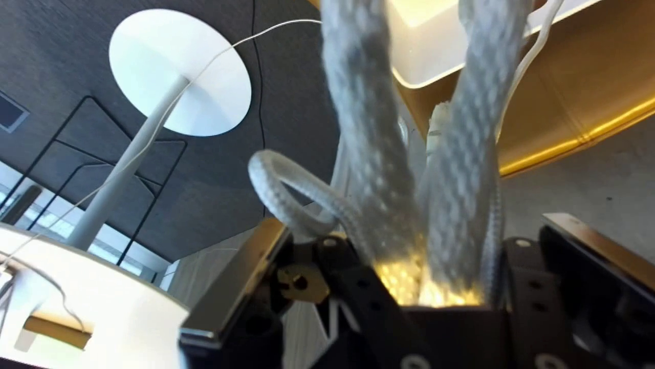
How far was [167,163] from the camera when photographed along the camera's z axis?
1922mm

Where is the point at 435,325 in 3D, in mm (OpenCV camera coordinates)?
(26, 34, 92)

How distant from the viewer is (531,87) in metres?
0.508

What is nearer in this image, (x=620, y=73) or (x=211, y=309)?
(x=211, y=309)

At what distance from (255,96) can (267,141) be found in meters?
0.237

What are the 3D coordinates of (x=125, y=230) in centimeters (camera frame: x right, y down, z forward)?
(-128.1, 28.6, 238.3)

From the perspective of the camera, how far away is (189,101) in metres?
1.635

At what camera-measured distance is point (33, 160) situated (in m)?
2.014

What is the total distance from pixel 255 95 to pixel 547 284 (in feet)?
5.177

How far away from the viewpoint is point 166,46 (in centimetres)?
146.2

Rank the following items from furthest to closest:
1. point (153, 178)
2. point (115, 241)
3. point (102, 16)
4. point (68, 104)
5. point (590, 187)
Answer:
1. point (115, 241)
2. point (153, 178)
3. point (68, 104)
4. point (102, 16)
5. point (590, 187)

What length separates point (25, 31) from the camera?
4.882 ft

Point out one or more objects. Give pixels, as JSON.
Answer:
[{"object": "ropes", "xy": [370, 154]}]

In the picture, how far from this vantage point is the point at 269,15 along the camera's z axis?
1.346 metres

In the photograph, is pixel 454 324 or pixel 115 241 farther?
pixel 115 241

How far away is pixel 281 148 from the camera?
176.7cm

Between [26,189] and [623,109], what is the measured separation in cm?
262.5

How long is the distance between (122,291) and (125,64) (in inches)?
46.51
